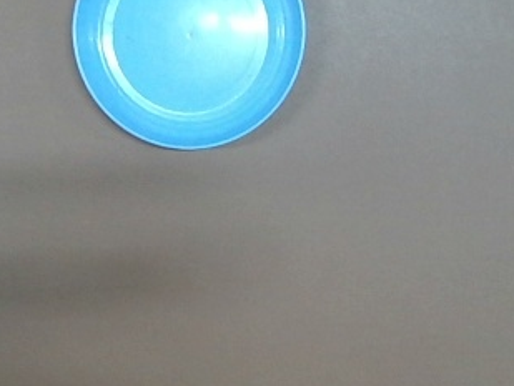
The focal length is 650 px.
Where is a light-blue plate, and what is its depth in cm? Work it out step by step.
Position in the image: (188, 25)
Edge pixels: (74, 30), (305, 30)
Size in pixels = 305 − 74 = 231 px
Actual size ≈ 19.7 cm
Depth = focal length × actual size ÷ size in pixels = 650 × 19.7 ÷ 231 = 55.4 cm
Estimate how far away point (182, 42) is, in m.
0.559
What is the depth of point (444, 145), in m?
0.571
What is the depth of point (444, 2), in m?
0.552
